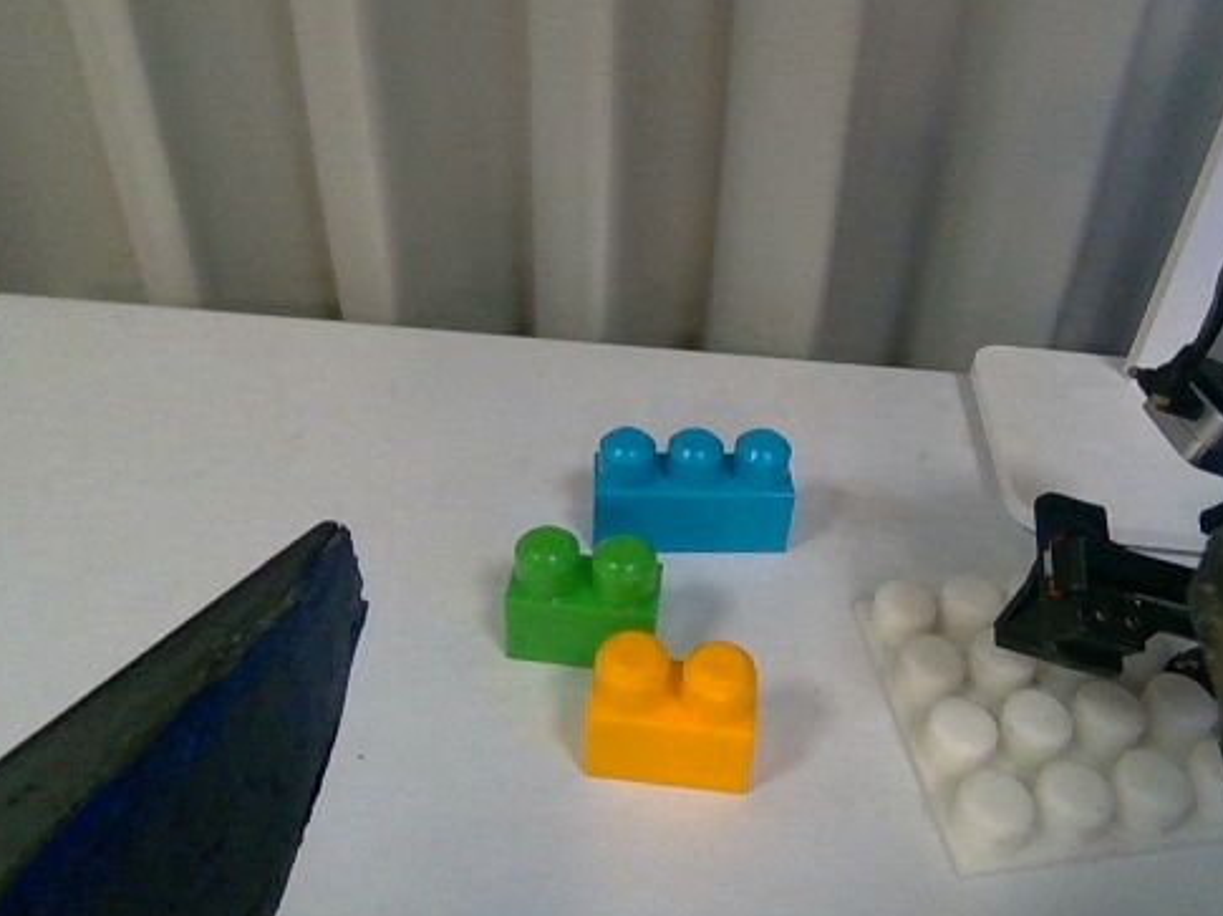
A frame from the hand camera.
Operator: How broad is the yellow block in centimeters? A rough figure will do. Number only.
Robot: 6
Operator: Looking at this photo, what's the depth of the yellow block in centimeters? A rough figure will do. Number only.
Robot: 37
